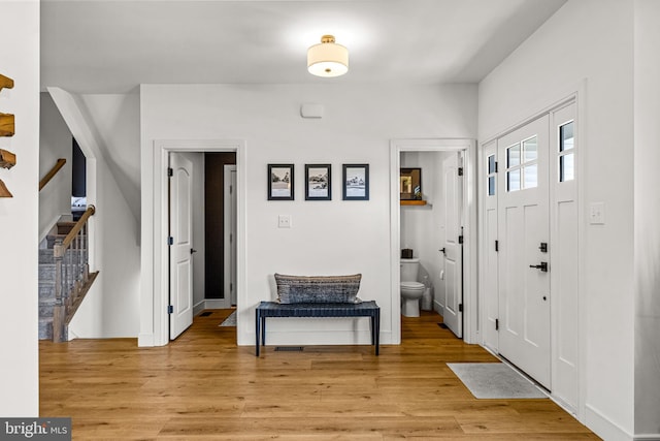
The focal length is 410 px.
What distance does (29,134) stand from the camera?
1763 mm

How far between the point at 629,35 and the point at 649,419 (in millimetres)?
1849

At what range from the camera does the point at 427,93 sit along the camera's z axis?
13.1ft

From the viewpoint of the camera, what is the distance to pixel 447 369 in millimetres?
3281

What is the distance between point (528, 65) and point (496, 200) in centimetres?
113

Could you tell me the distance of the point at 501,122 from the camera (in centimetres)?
347

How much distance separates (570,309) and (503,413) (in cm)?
76

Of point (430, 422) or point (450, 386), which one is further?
point (450, 386)

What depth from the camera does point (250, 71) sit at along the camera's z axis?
3658mm

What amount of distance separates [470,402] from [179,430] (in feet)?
5.86

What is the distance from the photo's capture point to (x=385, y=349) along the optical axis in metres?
3.84

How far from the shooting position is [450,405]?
263cm

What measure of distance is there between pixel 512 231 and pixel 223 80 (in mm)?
2868

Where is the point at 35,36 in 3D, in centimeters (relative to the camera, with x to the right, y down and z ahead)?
(-129, -80, 181)

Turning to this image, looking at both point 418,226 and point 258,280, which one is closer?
point 258,280

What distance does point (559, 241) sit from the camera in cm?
265

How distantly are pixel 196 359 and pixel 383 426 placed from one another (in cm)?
187

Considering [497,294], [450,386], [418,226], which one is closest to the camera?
[450,386]

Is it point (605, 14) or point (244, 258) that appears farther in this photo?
point (244, 258)

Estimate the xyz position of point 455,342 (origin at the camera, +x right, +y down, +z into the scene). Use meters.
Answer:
(1.22, 1.18, 4.02)

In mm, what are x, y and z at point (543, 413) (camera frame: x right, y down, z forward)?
(1299, 1171, 2518)

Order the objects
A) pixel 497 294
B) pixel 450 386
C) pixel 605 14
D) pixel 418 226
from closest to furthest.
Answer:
pixel 605 14, pixel 450 386, pixel 497 294, pixel 418 226

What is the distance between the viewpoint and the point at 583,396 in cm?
238
